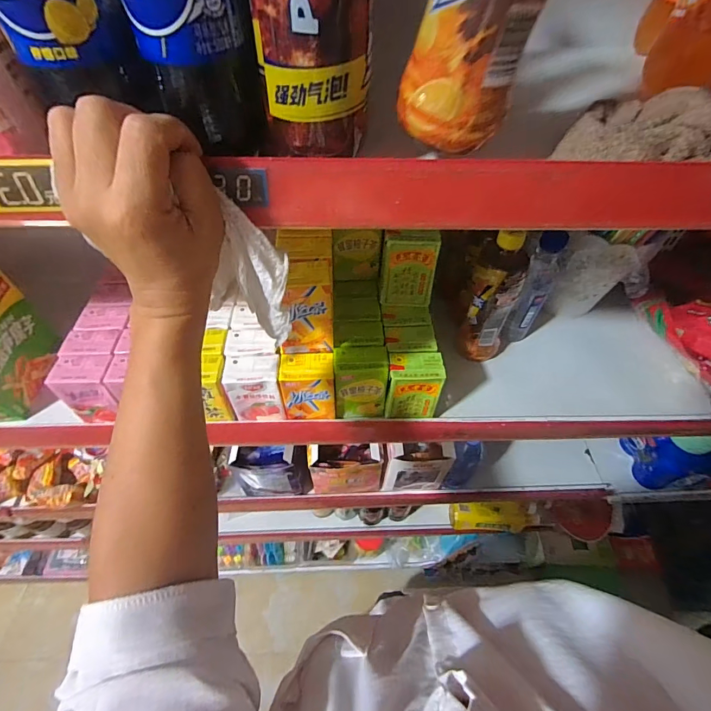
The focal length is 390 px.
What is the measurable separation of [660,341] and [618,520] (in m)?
0.686

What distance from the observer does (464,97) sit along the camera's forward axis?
206 millimetres

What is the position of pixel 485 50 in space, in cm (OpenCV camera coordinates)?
(6.4, -15.1, 19.0)

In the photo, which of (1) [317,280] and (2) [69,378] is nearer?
(1) [317,280]

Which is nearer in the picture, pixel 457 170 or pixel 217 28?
pixel 217 28

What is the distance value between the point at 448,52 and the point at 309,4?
0.233ft

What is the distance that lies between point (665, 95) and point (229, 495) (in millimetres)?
811

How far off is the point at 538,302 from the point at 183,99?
495 mm

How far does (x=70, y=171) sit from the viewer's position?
0.198 meters

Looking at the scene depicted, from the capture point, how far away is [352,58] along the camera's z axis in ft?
0.683

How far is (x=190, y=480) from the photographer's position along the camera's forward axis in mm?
260

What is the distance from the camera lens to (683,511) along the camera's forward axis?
134.5cm

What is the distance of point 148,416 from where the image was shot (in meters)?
0.246

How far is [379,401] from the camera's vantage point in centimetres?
50.5

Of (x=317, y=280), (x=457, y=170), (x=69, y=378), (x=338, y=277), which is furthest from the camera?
(x=338, y=277)

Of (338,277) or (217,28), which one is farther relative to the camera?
(338,277)

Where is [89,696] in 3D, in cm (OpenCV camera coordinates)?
(-14.1, 18.0, 20.7)

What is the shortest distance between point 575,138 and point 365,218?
0.494ft

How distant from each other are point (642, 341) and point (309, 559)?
100.6 centimetres

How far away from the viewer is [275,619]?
1.170 meters

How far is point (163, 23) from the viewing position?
18.8 centimetres

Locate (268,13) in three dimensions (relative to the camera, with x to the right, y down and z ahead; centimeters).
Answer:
(-4.2, -16.5, 18.6)

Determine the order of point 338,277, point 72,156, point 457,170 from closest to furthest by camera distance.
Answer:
point 72,156 < point 457,170 < point 338,277
